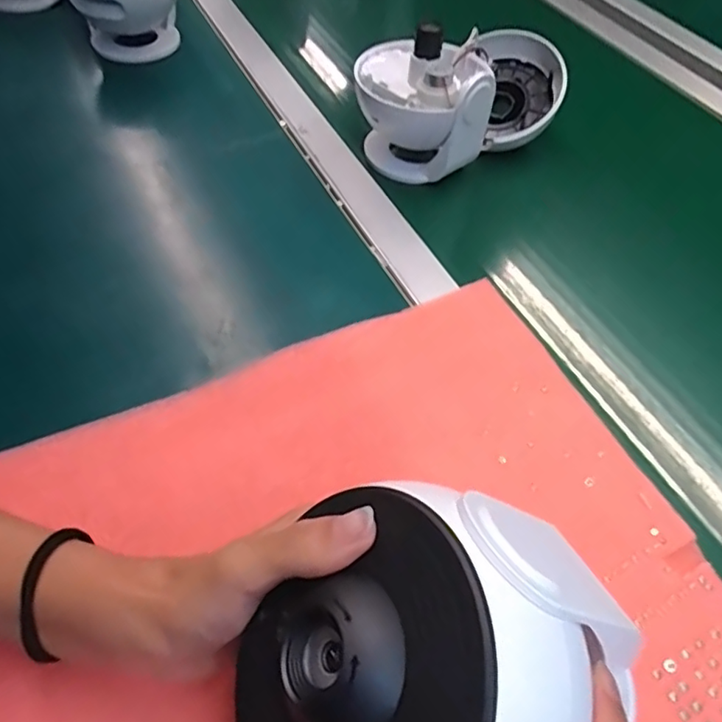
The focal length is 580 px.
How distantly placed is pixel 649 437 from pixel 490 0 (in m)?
1.03

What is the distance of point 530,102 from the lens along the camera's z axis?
21.68 inches

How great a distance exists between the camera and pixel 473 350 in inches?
15.51

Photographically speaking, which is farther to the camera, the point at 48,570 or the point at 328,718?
the point at 48,570

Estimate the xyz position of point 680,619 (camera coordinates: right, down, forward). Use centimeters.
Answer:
(16.3, 13.2, 29.4)

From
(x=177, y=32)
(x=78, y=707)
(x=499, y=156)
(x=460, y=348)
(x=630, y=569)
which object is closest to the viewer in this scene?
(x=78, y=707)

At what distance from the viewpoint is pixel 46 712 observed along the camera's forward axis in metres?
0.26

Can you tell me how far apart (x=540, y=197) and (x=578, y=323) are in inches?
7.85

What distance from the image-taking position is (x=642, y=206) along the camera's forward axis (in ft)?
1.93

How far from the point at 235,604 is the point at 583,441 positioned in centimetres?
23.6

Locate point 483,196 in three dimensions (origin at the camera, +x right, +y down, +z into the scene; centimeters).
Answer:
(11.7, -15.8, 55.2)

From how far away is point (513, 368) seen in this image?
388 millimetres

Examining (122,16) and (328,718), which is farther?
(122,16)

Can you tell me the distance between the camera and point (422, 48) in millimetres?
462

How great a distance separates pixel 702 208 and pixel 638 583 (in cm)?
43.9

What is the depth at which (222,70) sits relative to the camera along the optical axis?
0.61 meters

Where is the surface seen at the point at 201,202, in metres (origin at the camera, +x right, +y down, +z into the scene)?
(-0.161, -0.161, 0.583)

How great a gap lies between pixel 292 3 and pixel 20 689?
83.7 centimetres

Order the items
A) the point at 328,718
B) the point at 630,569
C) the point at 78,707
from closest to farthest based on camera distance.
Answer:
the point at 328,718, the point at 78,707, the point at 630,569

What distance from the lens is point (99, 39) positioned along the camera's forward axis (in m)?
0.62

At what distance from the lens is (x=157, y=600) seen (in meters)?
0.22

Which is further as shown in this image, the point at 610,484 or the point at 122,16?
the point at 122,16

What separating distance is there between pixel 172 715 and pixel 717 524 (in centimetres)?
31.3
